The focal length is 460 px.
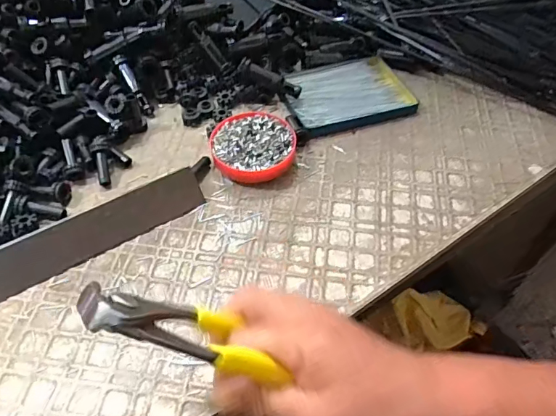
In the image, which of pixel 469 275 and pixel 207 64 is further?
pixel 469 275

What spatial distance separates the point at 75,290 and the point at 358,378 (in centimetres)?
22.5

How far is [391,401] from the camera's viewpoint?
0.227 m

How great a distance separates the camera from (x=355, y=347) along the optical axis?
23.3cm

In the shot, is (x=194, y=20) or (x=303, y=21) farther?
(x=303, y=21)

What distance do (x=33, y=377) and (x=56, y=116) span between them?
23.3cm

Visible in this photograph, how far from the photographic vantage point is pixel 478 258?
1118mm

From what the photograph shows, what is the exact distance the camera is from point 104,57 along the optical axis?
0.481m

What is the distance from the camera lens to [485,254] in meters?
1.087

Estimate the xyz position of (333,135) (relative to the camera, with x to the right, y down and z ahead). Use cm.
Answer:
(5.7, -7.4, 46.9)

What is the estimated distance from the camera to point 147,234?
1.241 ft

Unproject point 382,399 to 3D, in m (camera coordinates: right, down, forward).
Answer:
(0.051, 0.094, 0.226)

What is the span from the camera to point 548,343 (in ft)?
3.461

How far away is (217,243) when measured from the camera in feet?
1.219

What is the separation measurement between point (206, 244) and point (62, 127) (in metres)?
0.181

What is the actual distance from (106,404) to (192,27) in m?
0.387

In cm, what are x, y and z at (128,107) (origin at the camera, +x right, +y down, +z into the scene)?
(-14.5, -9.8, 44.6)

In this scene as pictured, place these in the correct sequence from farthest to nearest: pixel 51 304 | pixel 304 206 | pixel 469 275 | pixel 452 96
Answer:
pixel 469 275
pixel 452 96
pixel 304 206
pixel 51 304

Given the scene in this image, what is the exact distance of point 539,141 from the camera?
46.6cm

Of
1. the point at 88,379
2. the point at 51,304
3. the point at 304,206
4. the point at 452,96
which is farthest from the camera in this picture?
the point at 452,96

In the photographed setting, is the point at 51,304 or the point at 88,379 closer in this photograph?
the point at 88,379

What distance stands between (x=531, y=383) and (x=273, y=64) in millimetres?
402

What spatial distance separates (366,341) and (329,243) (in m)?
0.140
